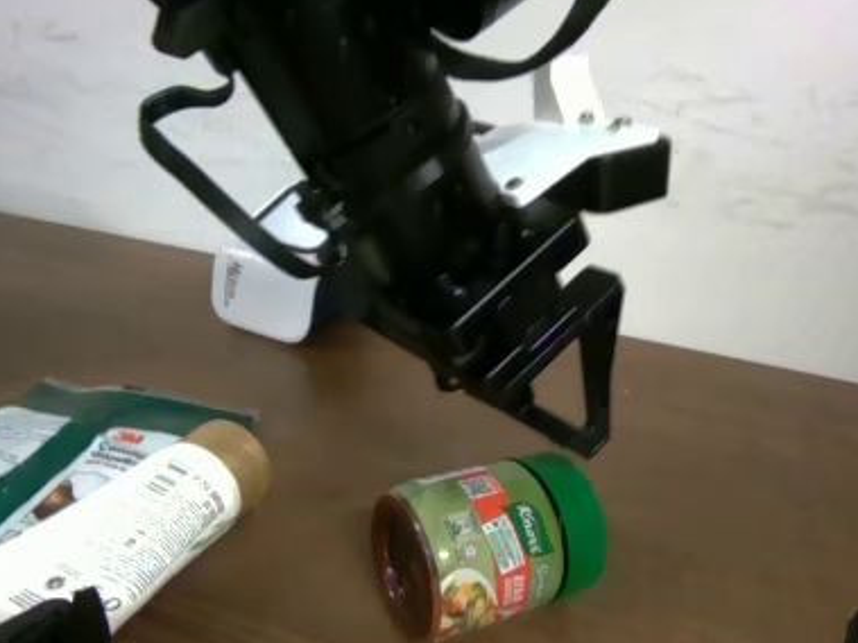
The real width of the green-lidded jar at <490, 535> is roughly 6 cm.
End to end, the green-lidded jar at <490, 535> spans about 10 cm.
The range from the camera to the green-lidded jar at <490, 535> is 29 cm.
